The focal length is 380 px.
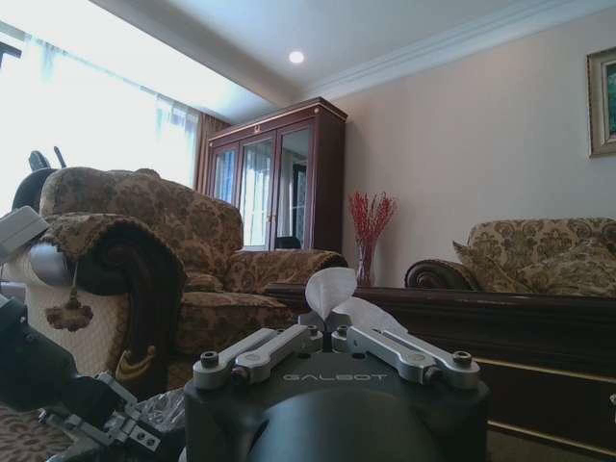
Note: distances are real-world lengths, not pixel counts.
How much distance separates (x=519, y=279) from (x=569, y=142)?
3.342 feet

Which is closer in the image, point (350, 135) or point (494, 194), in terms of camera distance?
point (494, 194)

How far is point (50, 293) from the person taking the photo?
3.751ft

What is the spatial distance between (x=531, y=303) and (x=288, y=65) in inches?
131.70

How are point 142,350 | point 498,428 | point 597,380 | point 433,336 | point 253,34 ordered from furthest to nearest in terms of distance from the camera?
point 253,34 → point 142,350 → point 433,336 → point 498,428 → point 597,380

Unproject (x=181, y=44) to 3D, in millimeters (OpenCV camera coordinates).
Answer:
(-953, -1482, 2932)

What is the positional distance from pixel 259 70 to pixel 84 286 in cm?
306.8

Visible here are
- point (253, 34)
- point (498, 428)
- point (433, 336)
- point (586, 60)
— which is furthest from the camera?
point (253, 34)

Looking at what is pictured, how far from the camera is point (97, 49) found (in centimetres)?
294.4

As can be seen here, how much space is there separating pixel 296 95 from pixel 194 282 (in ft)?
9.32

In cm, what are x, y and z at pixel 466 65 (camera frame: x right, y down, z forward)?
(120.2, -123.0, 273.8)

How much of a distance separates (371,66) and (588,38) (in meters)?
1.54

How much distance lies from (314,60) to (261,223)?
1520 mm

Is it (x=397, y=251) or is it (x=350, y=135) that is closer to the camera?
(x=397, y=251)

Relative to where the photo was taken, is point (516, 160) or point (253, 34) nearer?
point (516, 160)

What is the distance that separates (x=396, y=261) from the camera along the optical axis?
114.16 inches

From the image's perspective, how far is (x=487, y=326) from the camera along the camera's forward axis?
1.872ft

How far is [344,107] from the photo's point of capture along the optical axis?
342.3cm

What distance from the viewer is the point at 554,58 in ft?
7.78

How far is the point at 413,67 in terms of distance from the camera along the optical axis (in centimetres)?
301.6

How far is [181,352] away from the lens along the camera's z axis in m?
1.11

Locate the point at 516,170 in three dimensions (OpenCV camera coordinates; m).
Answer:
(1.394, -0.407, 2.433)

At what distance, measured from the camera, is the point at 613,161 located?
6.938 ft
